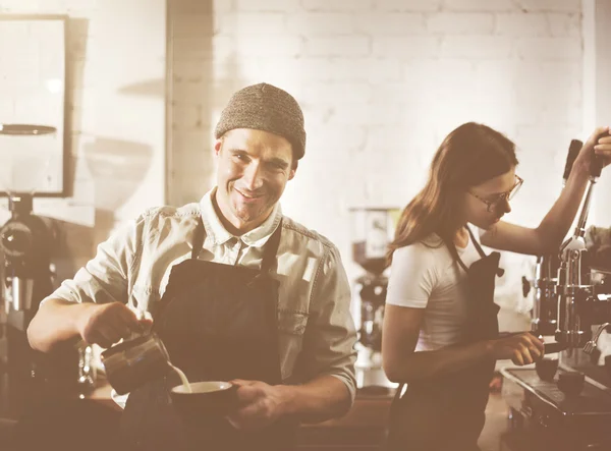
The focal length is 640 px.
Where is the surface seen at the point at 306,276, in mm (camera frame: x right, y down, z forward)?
(1, 122, 1527)

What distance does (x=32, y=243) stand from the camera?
6.85 ft

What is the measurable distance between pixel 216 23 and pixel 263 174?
1.23 metres

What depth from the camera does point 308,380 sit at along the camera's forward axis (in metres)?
1.51

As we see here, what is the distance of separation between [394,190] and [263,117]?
1172 millimetres

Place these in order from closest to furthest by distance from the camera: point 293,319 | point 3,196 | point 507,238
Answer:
1. point 293,319
2. point 507,238
3. point 3,196

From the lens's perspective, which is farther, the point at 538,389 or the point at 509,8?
the point at 509,8

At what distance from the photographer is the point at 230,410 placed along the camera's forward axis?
1.18m

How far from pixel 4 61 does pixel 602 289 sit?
2087 millimetres

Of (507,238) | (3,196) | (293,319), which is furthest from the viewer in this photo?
(3,196)

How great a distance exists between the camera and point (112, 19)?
7.53 ft

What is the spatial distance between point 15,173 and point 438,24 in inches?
64.1

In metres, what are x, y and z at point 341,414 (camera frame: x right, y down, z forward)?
(0.08, 0.43, 1.45)

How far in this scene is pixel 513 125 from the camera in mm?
2408

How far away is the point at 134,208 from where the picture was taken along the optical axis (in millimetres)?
2342

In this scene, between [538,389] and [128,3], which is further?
[128,3]

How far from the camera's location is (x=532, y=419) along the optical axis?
1.59m

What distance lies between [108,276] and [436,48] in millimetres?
1558

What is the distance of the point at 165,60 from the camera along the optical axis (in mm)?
2318

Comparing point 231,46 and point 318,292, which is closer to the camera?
point 318,292

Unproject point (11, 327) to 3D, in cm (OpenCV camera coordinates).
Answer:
(-92, 32, 200)

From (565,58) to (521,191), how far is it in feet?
1.71

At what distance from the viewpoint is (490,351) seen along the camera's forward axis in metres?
1.51
